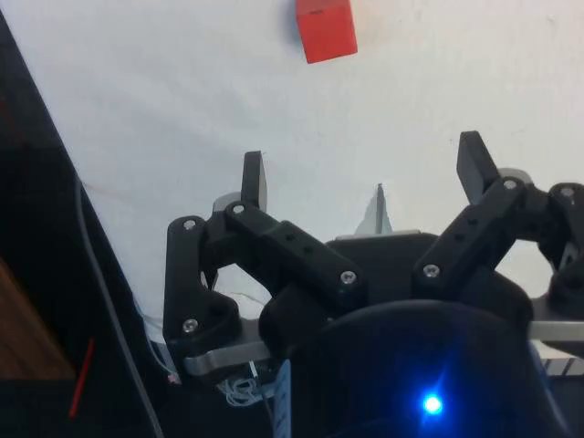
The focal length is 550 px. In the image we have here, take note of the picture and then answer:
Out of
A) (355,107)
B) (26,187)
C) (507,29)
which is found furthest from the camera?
(26,187)

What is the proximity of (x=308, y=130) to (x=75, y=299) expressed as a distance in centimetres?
81.2

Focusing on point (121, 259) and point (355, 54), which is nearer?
point (355, 54)

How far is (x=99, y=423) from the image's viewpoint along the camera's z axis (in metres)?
1.09

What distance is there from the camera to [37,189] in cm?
143.8

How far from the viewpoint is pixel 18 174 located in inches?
59.79

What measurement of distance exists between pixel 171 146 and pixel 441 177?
334 mm

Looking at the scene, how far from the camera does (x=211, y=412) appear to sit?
1.09 metres

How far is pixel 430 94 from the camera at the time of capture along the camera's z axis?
1.996 feet

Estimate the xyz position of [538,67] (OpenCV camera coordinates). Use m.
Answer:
(0.255, -0.169, 0.583)

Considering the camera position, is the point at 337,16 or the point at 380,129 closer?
the point at 337,16

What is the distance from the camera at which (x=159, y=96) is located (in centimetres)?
61.7

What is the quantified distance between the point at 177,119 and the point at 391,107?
9.61 inches

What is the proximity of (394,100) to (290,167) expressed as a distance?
15.1 cm

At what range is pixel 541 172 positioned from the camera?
68.6 cm

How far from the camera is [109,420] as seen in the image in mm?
1095

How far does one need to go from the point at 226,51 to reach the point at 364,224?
302 mm

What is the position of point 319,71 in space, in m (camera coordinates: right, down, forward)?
(0.028, -0.167, 0.591)

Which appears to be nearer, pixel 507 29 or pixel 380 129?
pixel 507 29

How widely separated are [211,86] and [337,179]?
0.20 meters

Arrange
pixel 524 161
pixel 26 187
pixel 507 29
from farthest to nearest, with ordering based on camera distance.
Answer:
pixel 26 187 → pixel 524 161 → pixel 507 29

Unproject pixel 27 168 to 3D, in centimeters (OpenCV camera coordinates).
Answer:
(-72.3, -16.5, 152.2)

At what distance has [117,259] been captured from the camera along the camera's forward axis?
0.83 meters
